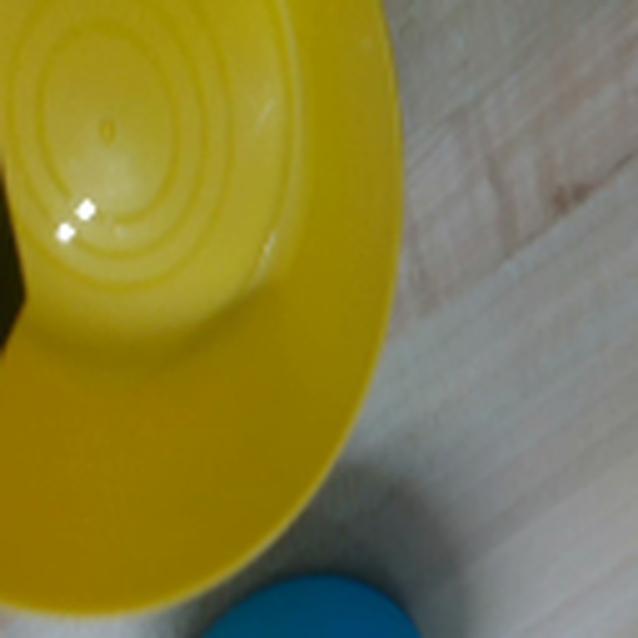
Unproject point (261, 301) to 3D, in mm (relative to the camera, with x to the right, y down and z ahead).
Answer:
(-15, -3, 154)

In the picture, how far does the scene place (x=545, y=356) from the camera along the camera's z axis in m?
0.186

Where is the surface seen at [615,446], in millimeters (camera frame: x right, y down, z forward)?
(96, 31, 202)

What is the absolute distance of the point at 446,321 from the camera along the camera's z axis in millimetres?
177

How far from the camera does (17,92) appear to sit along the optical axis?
137 millimetres

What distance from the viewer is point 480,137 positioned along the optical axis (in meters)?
0.158

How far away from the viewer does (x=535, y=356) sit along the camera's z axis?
185 millimetres

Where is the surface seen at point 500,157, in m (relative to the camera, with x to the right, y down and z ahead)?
(0.047, -0.031, 0.161)

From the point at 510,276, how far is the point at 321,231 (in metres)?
0.062

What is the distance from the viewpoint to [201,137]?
0.475 ft

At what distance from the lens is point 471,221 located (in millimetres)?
166

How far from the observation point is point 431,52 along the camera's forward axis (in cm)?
14.9

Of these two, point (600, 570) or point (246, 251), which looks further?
point (600, 570)

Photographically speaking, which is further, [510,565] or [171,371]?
[510,565]

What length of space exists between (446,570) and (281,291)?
105mm

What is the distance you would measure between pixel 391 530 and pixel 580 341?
73mm

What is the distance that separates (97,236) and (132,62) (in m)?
0.032

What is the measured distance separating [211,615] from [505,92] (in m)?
0.145

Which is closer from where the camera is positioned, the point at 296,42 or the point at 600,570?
the point at 296,42

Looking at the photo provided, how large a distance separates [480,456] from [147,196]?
0.118m

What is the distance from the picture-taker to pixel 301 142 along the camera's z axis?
5.75 inches
